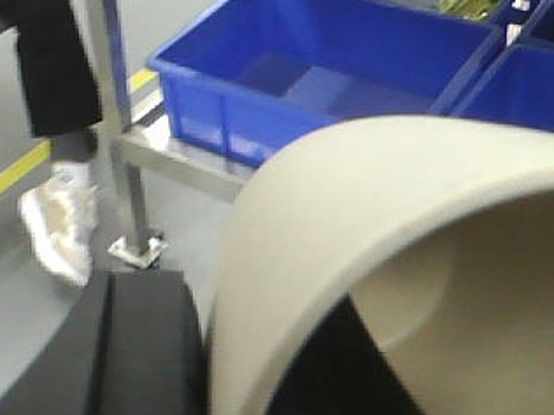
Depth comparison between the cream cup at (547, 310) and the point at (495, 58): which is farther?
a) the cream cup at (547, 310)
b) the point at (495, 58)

b) the point at (495, 58)

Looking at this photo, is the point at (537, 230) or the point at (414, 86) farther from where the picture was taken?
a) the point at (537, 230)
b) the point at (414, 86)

b) the point at (414, 86)

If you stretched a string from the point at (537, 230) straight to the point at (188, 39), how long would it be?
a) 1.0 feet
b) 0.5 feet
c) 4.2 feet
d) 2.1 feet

c) 4.2 feet

